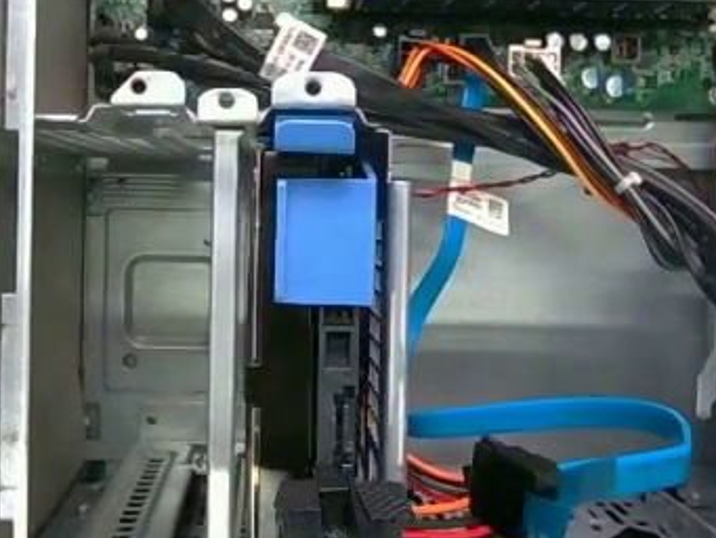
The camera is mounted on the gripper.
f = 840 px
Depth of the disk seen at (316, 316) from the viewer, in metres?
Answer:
Approx. 0.181m
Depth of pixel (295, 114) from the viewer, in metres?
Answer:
Approx. 0.172m
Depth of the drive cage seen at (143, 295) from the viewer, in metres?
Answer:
Approx. 0.320m
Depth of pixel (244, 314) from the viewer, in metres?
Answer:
Approx. 0.179m
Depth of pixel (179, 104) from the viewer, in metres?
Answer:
Approx. 0.167m
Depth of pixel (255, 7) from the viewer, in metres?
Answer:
Approx. 0.303m
